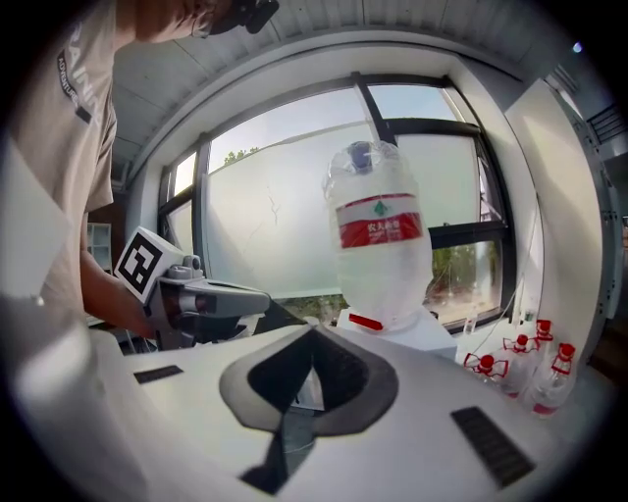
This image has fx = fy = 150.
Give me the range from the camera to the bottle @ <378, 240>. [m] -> ~0.28 m.
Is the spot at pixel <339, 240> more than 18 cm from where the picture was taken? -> Yes.
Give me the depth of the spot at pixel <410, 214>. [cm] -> ~28 cm.
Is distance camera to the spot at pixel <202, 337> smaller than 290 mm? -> Yes.
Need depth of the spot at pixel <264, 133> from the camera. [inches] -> ~43 in.
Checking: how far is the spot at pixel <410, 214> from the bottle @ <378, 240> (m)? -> ~0.09 m.
